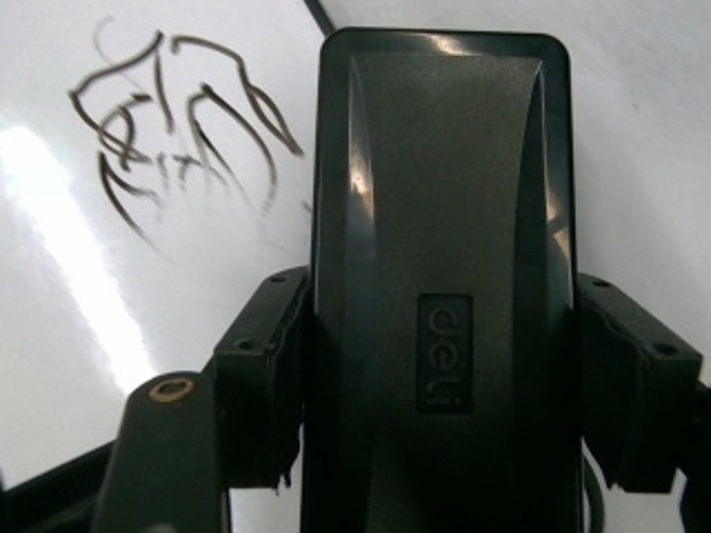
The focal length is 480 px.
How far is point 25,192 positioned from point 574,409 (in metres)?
0.13

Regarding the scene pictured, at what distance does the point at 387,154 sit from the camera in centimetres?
7.9

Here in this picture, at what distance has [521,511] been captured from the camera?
0.232 ft

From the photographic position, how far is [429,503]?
0.07m

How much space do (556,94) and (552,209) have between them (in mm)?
20

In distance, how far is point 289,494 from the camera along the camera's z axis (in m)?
0.10

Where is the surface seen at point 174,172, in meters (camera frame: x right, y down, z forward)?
(-0.043, -0.023, 0.119)

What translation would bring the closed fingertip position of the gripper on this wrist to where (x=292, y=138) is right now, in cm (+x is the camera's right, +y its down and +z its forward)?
(-3.1, -3.8, 0.9)

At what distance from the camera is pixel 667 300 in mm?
122

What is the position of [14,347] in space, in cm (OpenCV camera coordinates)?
(-7.7, 1.8, 11.3)

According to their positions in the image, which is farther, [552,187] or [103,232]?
[103,232]

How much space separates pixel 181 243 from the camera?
11.7 centimetres

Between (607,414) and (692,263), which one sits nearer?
(607,414)

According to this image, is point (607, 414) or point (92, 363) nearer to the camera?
point (607, 414)

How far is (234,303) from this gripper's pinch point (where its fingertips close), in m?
0.04

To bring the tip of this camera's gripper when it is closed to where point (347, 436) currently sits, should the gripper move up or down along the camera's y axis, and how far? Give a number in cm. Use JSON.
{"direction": "down", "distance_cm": 1.9}

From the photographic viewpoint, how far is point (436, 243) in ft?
0.25

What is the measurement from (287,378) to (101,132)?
8.8 cm

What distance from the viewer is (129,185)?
0.12 m

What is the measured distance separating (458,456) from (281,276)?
0.143 ft

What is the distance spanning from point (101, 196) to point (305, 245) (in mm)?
50

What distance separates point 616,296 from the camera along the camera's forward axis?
76mm

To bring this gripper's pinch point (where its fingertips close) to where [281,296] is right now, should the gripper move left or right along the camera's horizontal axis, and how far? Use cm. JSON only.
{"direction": "left", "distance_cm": 2.7}

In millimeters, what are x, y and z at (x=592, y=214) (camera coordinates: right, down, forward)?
(63, -14, 124)
